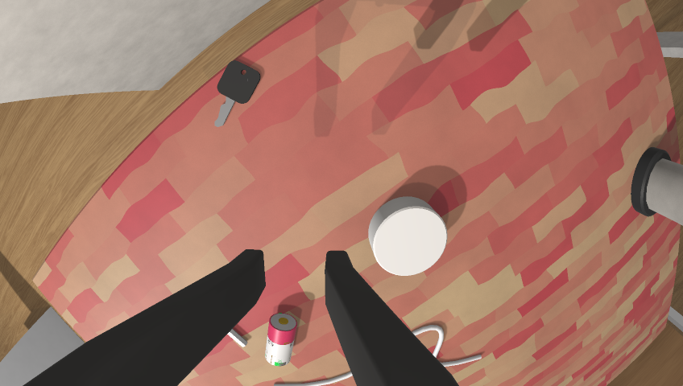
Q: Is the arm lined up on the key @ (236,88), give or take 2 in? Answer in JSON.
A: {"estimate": false}
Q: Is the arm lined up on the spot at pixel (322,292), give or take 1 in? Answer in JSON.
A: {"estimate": false}
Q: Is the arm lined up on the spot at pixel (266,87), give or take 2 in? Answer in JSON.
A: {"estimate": false}
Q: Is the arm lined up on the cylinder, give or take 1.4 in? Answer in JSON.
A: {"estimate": false}
